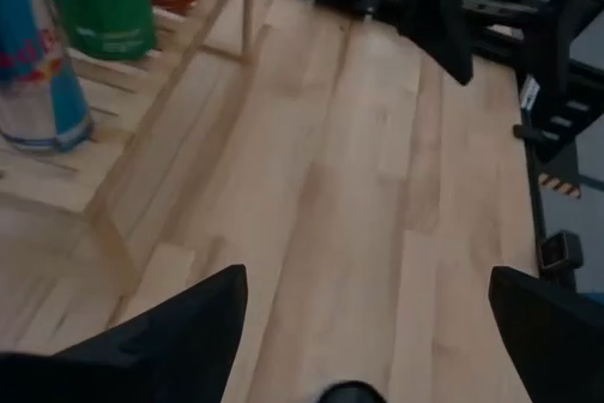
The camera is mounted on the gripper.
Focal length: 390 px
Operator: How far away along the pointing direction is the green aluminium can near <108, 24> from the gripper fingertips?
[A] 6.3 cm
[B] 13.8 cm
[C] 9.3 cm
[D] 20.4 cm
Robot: D
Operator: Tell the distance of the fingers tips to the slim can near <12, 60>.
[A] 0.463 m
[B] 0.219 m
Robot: B
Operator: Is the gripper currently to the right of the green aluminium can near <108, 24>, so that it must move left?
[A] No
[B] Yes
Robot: B
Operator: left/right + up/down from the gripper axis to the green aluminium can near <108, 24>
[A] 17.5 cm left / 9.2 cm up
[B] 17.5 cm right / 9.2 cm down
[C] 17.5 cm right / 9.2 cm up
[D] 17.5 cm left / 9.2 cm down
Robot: A
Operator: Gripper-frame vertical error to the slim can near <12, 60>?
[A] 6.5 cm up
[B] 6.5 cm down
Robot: A
